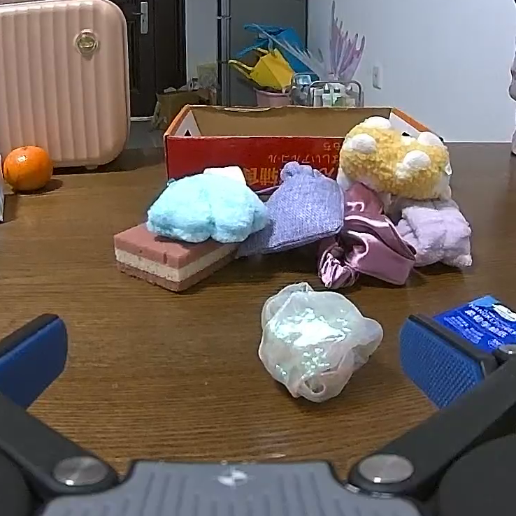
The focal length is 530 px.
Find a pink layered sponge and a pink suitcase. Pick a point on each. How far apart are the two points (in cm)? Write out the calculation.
Pink layered sponge: at (170, 256), depth ≈ 38.6 cm
Pink suitcase: at (22, 78), depth ≈ 64.4 cm
Difference in the image plane ≈ 30.7 cm
Depth difference = 64.4 − 38.6 = 25.8 cm
Distance = √(difference in the image plane² + depth difference²) = √(30.7² + 25.8²) = 40.1 cm
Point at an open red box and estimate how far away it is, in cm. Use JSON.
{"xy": [259, 141], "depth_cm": 58.6}
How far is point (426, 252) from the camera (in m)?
0.406
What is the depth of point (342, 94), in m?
2.243
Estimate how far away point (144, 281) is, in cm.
41.2
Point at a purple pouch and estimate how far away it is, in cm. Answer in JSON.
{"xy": [299, 209], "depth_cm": 42.2}
